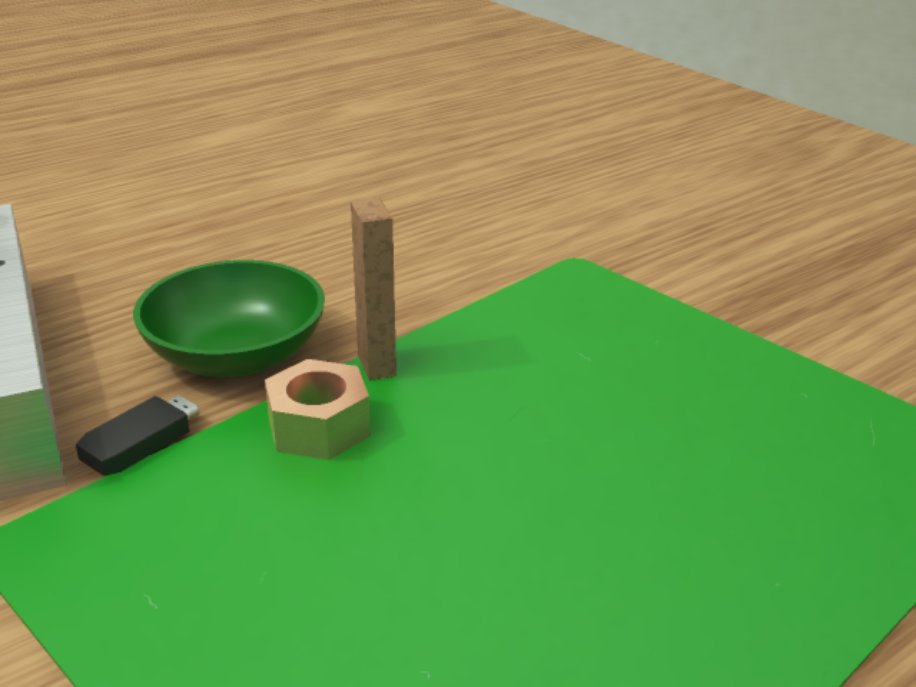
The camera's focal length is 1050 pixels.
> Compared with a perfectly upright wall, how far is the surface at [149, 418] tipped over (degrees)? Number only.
90
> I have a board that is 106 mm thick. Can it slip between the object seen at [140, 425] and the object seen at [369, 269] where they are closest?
No
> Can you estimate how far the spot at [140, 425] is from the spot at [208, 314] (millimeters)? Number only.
96
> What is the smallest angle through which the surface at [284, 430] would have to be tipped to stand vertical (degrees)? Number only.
0
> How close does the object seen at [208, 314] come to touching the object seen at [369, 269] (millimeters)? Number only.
15
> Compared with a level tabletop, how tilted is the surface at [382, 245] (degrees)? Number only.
90
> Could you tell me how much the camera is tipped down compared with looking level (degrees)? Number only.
32
